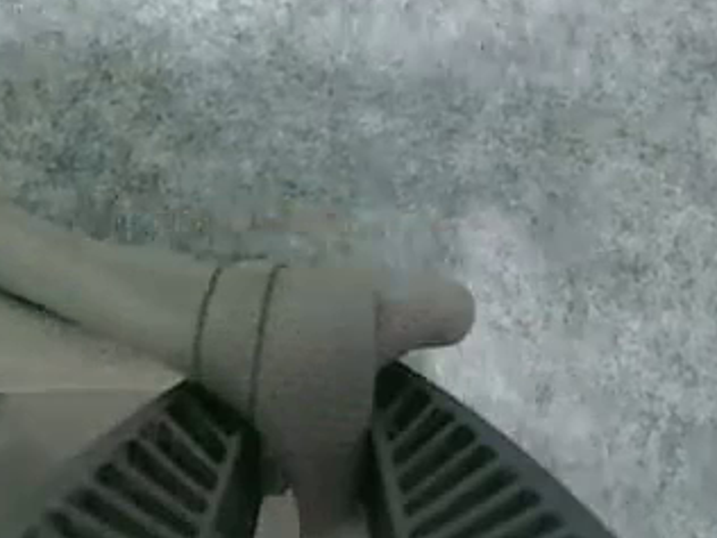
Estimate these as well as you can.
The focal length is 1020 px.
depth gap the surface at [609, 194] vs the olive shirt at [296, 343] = 3.9 in
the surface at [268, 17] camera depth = 8.4 in
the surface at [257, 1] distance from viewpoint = 8.3 in
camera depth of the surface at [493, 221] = 8.7 in
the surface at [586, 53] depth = 8.6 in
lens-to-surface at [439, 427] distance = 4.7 in
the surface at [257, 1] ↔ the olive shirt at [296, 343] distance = 4.4 in
